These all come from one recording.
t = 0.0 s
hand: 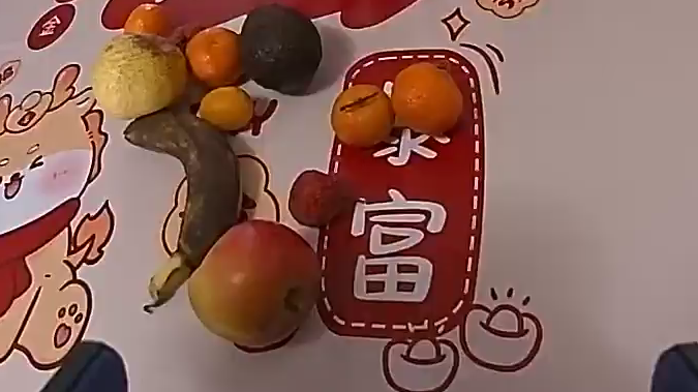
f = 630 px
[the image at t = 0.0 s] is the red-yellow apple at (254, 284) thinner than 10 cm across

Yes

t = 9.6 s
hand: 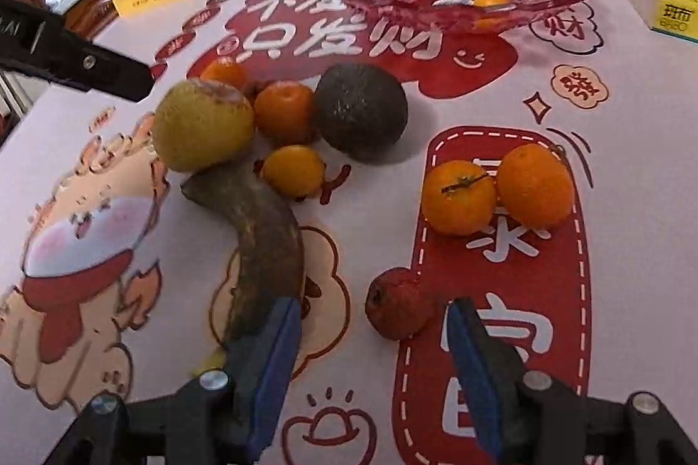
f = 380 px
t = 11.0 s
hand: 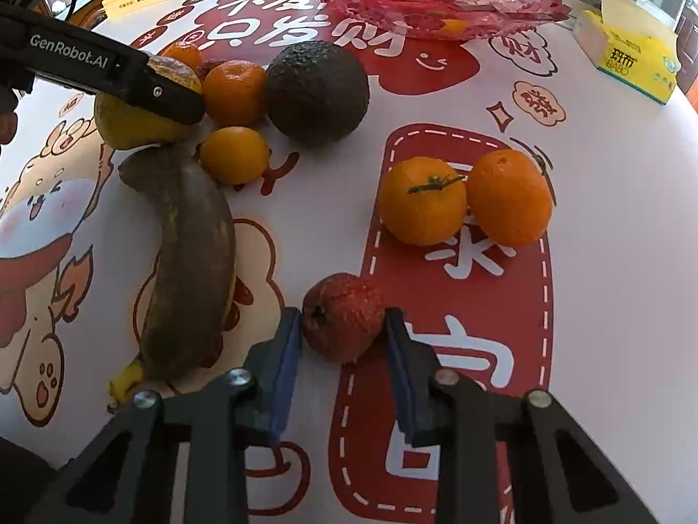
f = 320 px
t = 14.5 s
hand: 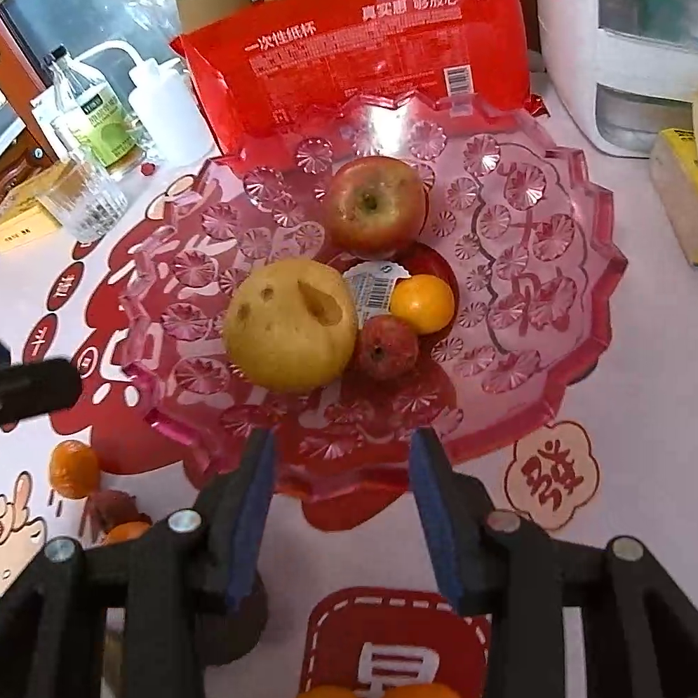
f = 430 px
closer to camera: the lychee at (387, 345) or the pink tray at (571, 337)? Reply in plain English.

The pink tray, by the look of it.

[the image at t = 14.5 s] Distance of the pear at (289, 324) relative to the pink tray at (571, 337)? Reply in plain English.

~12.2 cm

